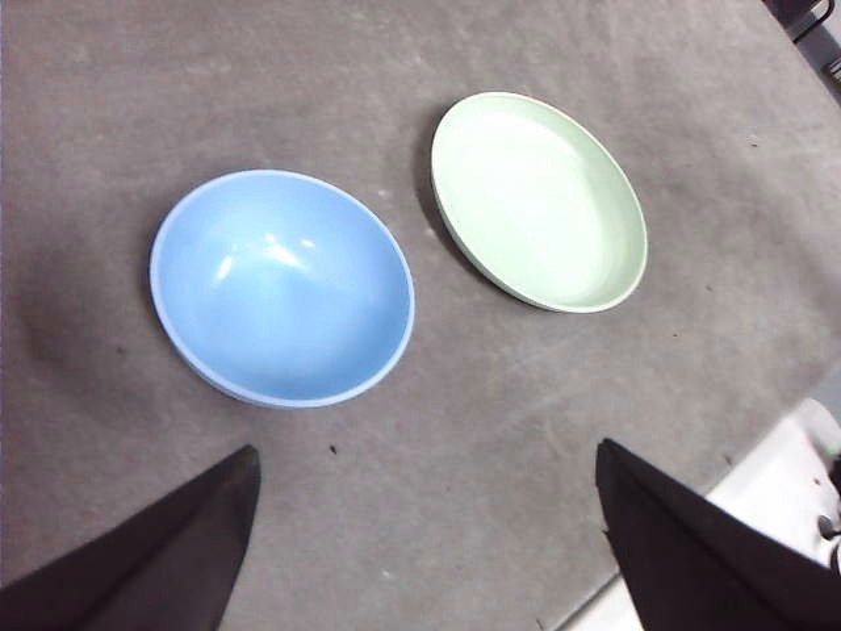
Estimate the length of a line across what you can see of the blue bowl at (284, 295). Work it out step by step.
Real size ≈ 13.6 cm
Opposite edges: (151, 288), (411, 288)
Size in the image = 411 - 151 = 260 px
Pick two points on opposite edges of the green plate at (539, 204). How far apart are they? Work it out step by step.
Real size ≈ 19.7 cm
Opposite edges: (446, 113), (627, 294)
Size in the image = √((627 - 446)² + (294 - 113)²) = 256 px
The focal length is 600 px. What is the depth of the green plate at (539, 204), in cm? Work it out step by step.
Depth = focal length × real size / size in the image = 600 × 19.7 / 256 = 46.2 cm
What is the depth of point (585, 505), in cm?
39.6
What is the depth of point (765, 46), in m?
0.84
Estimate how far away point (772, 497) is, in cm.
47.5
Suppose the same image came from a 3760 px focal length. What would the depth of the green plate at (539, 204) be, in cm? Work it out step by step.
Depth = focal length × real size / size in the image = 3760 × 19.7 / 256 = 289.3 cm
